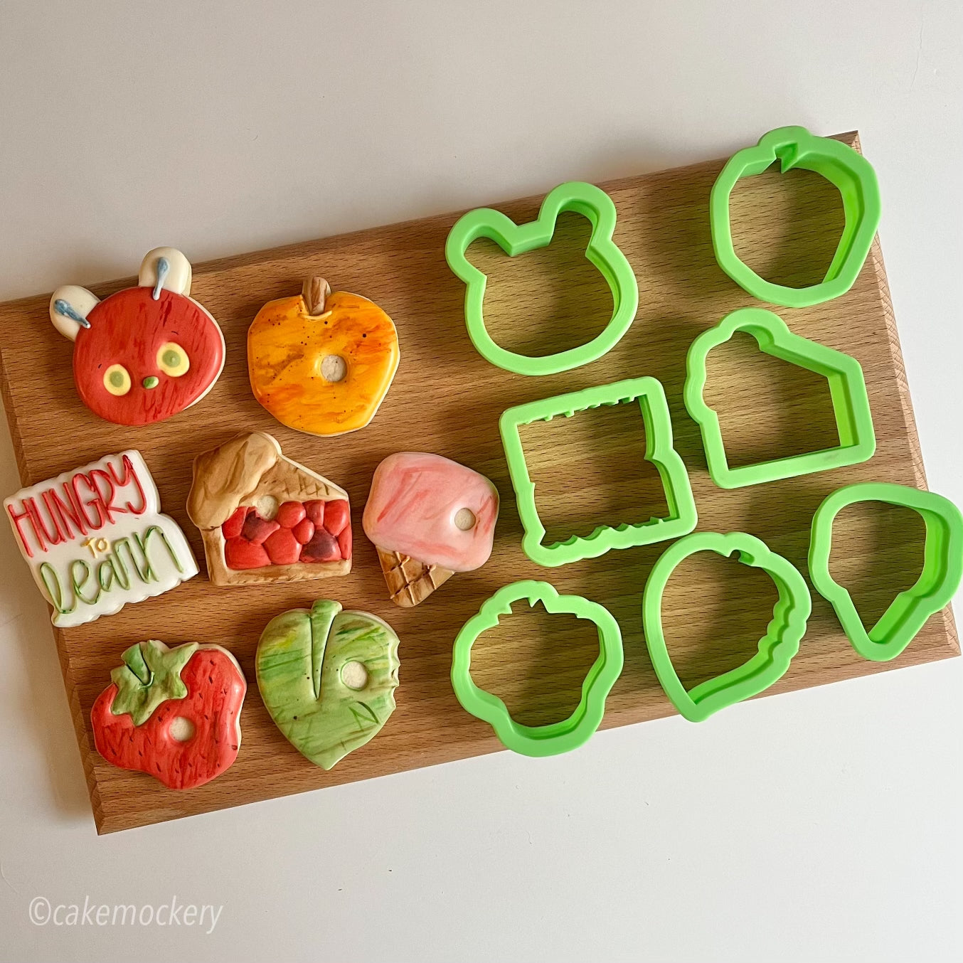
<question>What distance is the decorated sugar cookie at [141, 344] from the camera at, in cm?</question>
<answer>52.0 cm</answer>
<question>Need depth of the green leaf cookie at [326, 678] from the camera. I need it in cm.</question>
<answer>53.3 cm</answer>
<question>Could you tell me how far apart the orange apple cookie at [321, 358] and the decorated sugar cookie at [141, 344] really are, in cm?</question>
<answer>7.3 cm</answer>
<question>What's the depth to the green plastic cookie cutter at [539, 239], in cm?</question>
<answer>52.5 cm</answer>
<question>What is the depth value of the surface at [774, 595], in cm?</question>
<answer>54.7 cm</answer>
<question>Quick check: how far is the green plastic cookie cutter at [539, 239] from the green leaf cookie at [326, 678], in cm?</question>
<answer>20.2 cm</answer>
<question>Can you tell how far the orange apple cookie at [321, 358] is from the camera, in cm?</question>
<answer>52.7 cm</answer>
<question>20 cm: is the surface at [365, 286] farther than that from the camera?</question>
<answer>Yep</answer>
